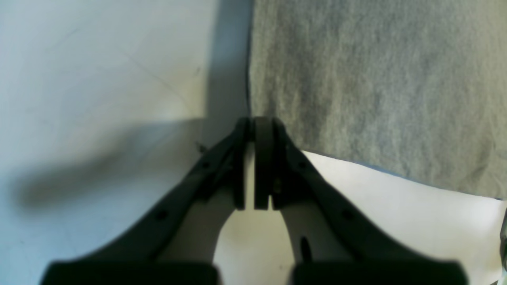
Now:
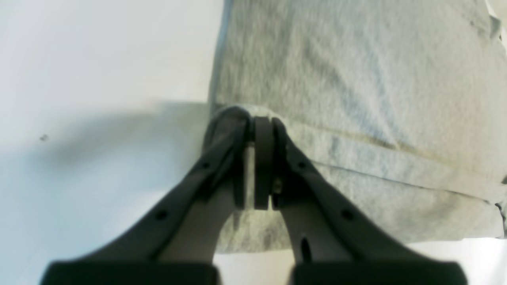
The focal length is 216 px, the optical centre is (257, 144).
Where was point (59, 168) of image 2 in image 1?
out of view
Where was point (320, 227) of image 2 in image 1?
on the gripper
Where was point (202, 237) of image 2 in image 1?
on the gripper
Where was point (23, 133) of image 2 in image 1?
out of view
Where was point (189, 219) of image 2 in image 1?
on the gripper
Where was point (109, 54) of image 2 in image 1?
out of view
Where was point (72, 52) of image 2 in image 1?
out of view
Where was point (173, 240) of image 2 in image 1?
on the gripper
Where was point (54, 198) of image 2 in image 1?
out of view
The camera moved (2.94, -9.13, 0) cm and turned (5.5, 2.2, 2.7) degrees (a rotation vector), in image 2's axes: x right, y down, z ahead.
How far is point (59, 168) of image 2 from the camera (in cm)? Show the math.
Same point in image 1: out of view, so can't triangulate
Estimated depth ≈ 10.4 cm
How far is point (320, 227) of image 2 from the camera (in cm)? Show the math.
Same point in image 1: it moves with the camera, so can't triangulate
Estimated depth ≈ 6.5 cm
